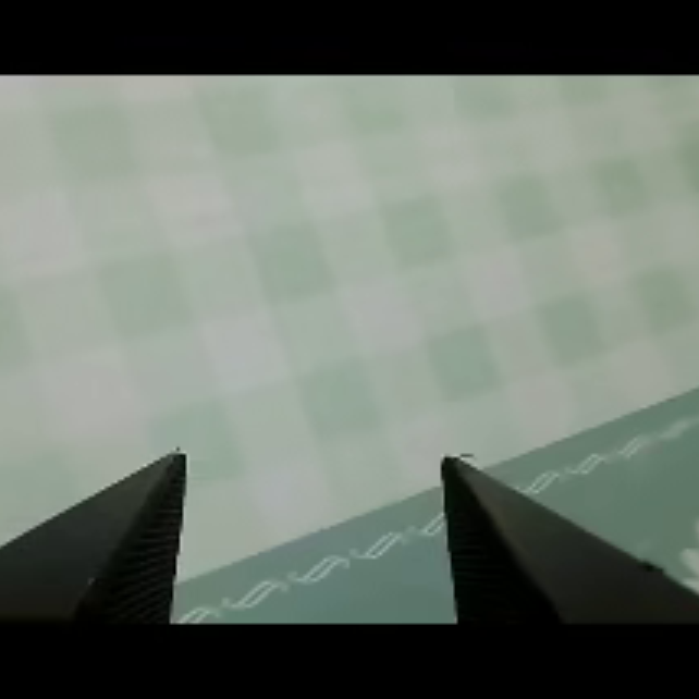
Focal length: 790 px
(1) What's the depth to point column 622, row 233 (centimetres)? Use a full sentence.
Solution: From where the picture was taken, point column 622, row 233 is about 50.6 cm away.
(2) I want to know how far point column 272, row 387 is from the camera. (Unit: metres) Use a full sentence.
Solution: The z-distance from the camera to point column 272, row 387 is 0.388 m.
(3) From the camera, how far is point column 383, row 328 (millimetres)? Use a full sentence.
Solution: The depth of point column 383, row 328 is 420 mm.
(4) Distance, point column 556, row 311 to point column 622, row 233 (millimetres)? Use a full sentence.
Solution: Going straight from point column 556, row 311 to point column 622, row 233 covers 80 mm.
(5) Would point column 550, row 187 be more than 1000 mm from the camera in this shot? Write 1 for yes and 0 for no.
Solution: 0
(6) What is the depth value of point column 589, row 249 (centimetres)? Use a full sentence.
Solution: The camera sees point column 589, row 249 at a depth of 49.2 cm.
